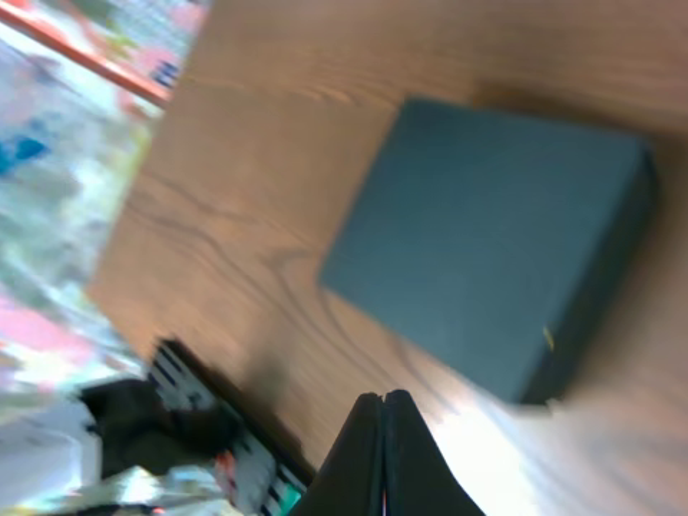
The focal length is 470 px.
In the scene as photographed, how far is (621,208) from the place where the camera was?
26.7cm

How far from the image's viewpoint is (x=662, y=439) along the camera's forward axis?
287 mm

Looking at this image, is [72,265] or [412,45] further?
[72,265]

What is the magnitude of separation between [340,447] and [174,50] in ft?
4.178

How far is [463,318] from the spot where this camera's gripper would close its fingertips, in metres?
0.224

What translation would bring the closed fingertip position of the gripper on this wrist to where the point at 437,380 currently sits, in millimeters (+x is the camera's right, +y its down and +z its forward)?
(76, 73, 308)

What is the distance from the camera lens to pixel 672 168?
322 millimetres

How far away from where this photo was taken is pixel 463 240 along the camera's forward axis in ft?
1.057

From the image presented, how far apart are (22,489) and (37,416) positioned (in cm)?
7.1

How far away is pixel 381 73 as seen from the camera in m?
0.547

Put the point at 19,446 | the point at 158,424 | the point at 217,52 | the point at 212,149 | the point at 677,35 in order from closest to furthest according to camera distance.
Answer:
the point at 677,35, the point at 19,446, the point at 158,424, the point at 212,149, the point at 217,52

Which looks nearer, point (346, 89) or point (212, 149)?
point (346, 89)

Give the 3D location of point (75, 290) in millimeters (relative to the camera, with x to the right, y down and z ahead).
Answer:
(-661, 80, 1192)

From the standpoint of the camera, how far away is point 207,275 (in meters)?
0.676

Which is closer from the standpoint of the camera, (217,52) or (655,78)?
(655,78)

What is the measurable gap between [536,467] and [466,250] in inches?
6.74

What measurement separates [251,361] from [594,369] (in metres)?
0.382

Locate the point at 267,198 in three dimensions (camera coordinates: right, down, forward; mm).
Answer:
(-100, -79, 628)

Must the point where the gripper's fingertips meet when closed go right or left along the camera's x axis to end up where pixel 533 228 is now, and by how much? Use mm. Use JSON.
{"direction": "right", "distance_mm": 115}

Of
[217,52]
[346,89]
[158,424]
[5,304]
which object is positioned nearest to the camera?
[158,424]

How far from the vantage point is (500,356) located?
283 mm

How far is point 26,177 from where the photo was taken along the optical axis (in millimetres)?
1050

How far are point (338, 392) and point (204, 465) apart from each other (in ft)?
0.542

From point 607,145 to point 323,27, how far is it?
48.8cm

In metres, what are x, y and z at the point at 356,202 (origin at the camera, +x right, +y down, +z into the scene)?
(0.011, -0.047, 0.401)

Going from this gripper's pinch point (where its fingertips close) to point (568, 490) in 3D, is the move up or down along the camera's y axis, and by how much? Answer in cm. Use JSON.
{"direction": "down", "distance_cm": 13.0}

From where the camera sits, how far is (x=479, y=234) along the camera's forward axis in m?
0.315
